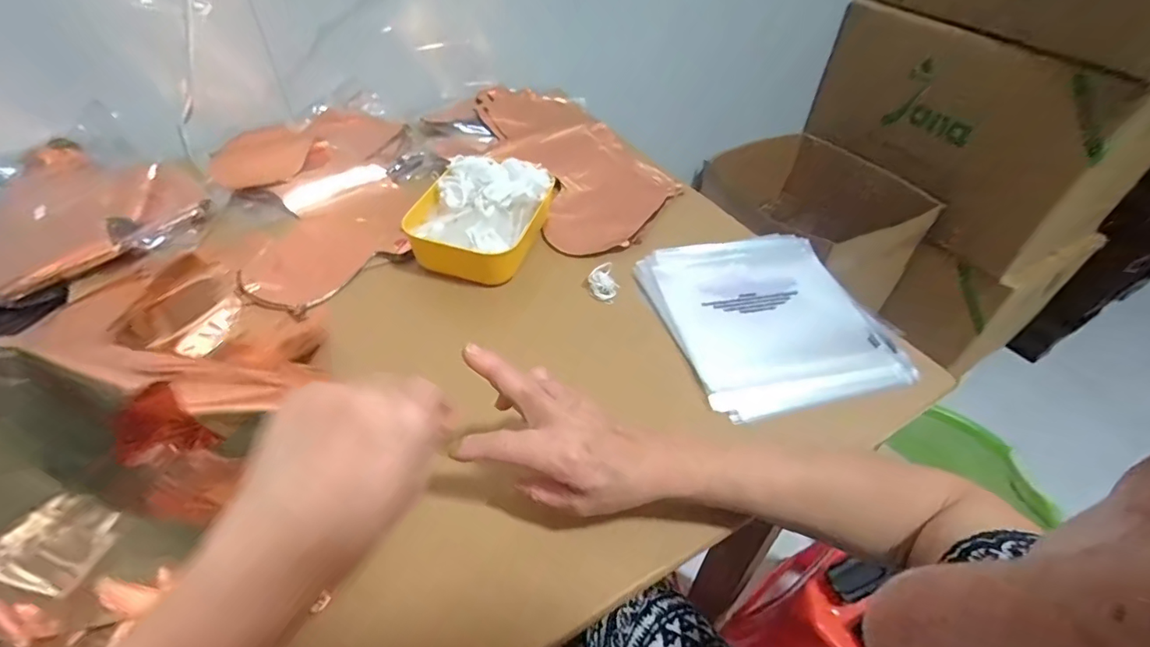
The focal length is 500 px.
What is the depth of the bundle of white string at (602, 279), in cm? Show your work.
Edges: (597, 266), (608, 302)
Real span ≈ 4.4 cm
Apparent span = √((608 − 597)² + (302 − 266)²) = 38 px
Depth = focal length × real span ÷ apparent span = 500 × 4.4 ÷ 38 = 57.9 cm
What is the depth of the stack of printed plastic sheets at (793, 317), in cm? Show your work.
Edges: (635, 267), (916, 380)
Real span ≈ 33.3 cm
Apparent span = √((916 − 635)² + (380 − 267)²) = 303 px
Depth = focal length × real span ÷ apparent span = 500 × 33.3 ÷ 303 = 55.0 cm
